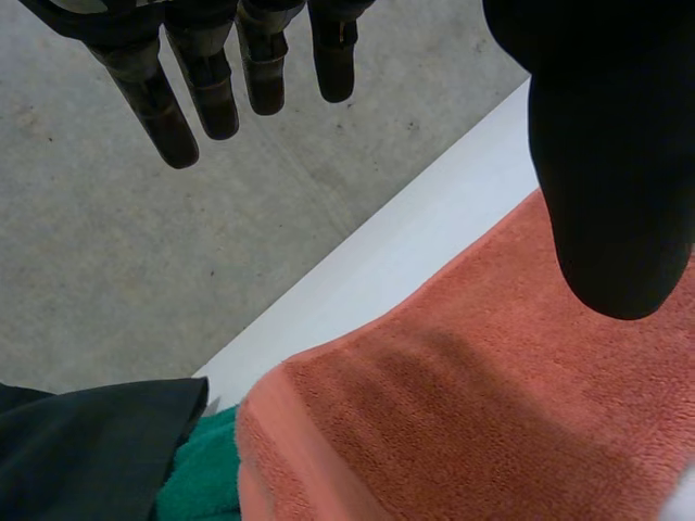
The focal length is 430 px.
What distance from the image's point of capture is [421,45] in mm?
739

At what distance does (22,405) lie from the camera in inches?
12.80

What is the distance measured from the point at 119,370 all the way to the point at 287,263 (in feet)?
0.959

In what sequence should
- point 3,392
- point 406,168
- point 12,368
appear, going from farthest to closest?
point 406,168 → point 12,368 → point 3,392

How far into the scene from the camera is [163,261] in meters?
0.627

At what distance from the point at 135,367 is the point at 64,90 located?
1.298 ft

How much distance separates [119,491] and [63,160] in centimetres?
46.8

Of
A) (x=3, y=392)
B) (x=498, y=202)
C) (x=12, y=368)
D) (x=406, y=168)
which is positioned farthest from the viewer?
(x=406, y=168)

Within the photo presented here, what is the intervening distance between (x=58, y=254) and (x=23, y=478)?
388 millimetres

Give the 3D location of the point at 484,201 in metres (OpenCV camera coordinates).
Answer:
(0.145, -0.067, 0.454)

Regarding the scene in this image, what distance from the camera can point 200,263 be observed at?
2.118ft

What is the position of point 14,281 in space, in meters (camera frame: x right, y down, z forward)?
(-0.447, 0.024, 0.566)

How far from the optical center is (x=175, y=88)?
0.610m

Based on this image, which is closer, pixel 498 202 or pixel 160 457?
pixel 160 457

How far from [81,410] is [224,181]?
39.3 cm

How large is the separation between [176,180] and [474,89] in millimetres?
547

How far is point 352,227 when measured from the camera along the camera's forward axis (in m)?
0.725

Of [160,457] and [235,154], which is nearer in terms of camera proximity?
[160,457]

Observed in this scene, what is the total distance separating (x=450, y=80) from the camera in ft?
2.508

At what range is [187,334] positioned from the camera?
2.128 ft

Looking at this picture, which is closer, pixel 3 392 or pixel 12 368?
pixel 3 392

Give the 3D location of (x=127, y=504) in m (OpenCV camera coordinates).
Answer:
(-0.149, 0.162, 0.284)

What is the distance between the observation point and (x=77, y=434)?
0.321 meters
